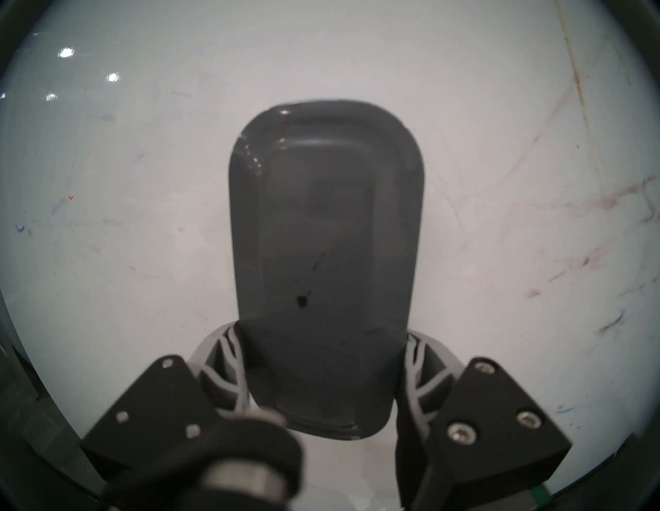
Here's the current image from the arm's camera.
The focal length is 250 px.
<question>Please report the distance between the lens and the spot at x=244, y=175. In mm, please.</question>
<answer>The camera is 74 millimeters from the spot at x=244, y=175.</answer>
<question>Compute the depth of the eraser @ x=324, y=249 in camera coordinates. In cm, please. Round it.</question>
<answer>I'd say 7 centimeters.</answer>
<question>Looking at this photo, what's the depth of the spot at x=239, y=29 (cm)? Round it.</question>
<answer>The depth is 8 centimeters.</answer>
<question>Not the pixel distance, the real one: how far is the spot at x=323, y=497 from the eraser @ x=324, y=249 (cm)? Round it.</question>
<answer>~23 centimeters</answer>
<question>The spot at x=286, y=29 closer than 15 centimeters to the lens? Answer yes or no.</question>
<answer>yes</answer>
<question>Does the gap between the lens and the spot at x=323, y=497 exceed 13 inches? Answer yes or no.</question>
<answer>no</answer>
